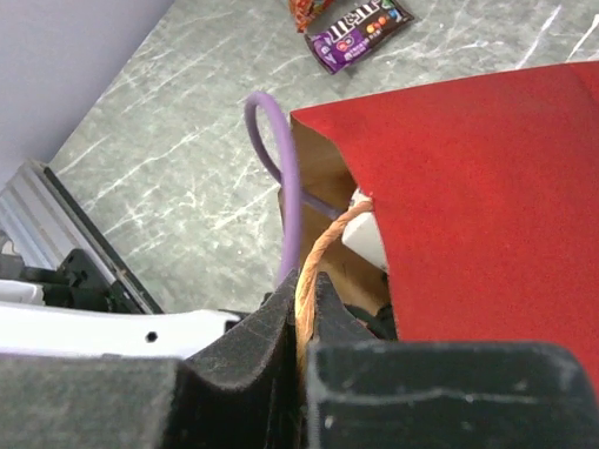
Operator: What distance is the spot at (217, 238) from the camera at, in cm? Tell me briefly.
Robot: 55.6cm from the camera.
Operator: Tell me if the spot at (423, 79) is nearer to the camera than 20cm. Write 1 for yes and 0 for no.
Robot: 0
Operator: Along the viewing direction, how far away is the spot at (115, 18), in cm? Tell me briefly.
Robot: Estimated at 67.3cm.
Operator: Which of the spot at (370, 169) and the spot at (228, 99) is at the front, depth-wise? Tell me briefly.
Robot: The spot at (370, 169), by the look of it.
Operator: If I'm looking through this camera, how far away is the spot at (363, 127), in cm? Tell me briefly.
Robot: Approximately 25.2cm.
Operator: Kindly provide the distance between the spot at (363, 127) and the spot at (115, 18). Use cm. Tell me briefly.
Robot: Around 57.0cm.
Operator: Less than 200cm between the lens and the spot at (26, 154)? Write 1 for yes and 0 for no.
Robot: 1
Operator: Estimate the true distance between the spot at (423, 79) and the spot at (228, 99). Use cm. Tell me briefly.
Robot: approx 24.7cm
